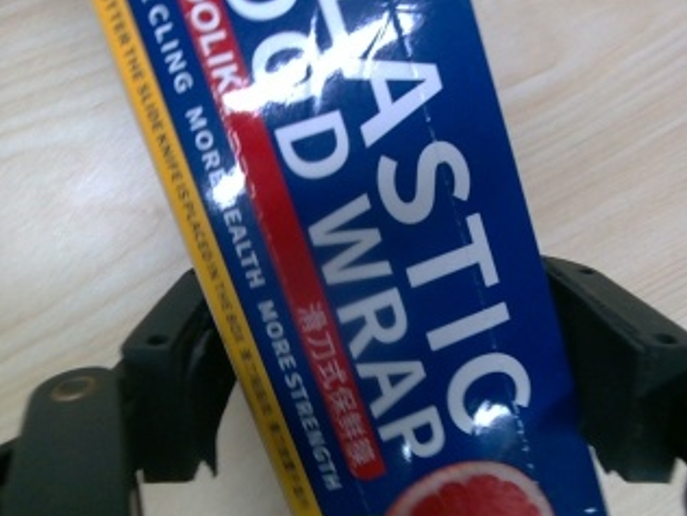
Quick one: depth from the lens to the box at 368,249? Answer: 7 cm
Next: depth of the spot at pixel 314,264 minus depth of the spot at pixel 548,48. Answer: -6 cm
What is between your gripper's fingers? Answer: A blue box of plastic food wrap is between the black fingers.
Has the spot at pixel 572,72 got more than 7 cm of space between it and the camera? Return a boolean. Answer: True
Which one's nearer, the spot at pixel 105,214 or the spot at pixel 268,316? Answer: The spot at pixel 268,316
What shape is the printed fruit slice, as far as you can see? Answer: Round, cut off at the bottom
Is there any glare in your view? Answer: Yes, bright reflections show on the glossy packaging, especially near the top.
